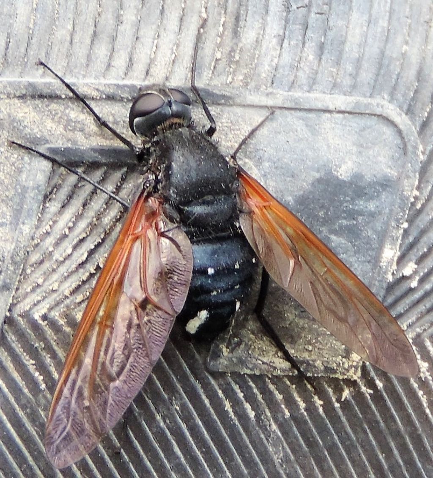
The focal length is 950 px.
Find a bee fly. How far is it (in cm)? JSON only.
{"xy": [196, 274], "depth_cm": 6.5}
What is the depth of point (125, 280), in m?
0.062
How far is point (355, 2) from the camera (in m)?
0.071
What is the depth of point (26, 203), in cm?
6.6
